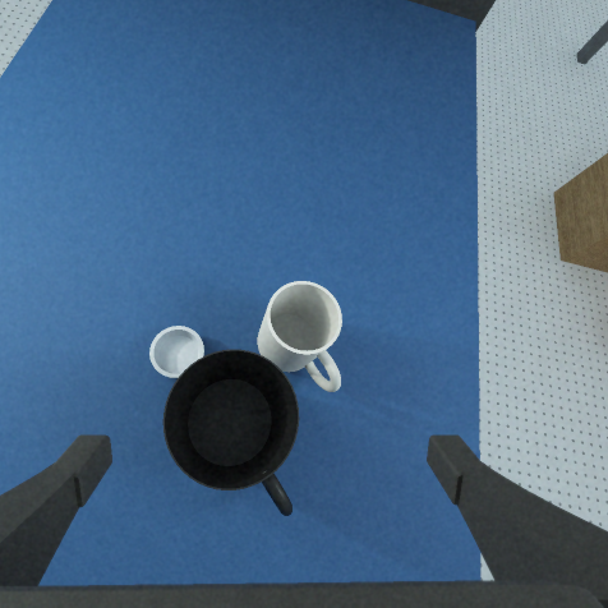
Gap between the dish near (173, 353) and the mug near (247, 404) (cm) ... 1.6
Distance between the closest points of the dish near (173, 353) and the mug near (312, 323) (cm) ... 5.8
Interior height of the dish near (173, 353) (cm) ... 1.5
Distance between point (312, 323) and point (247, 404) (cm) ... 11.1
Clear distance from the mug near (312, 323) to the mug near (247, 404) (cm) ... 2.1
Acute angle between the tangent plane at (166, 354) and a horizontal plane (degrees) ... 2
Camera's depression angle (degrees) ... 67
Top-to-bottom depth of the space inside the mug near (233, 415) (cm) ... 11.3
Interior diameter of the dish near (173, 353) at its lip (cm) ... 4.5
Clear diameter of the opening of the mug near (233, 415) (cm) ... 9.6
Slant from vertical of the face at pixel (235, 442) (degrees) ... 90
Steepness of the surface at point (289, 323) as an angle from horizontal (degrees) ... 0
